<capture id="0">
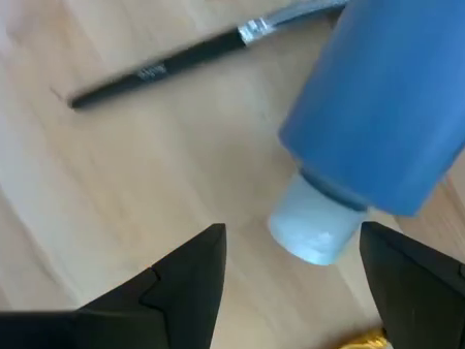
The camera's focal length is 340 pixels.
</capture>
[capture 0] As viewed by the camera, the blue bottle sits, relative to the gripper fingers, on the right.
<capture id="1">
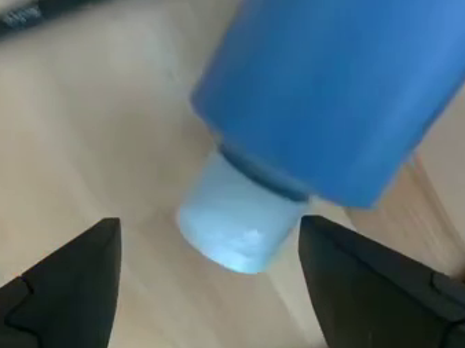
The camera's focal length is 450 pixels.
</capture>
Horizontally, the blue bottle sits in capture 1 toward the right.
